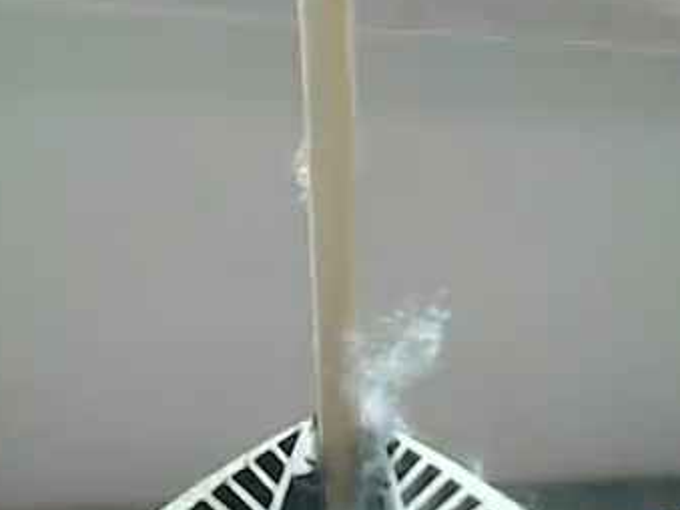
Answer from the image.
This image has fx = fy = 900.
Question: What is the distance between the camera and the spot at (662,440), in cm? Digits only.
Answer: 49.9

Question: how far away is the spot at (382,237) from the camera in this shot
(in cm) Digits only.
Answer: 40.5

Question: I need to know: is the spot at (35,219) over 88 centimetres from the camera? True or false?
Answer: false

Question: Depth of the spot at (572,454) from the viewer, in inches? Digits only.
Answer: 19.3

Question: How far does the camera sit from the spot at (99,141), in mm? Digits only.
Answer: 360

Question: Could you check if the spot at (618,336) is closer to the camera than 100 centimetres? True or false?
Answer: true

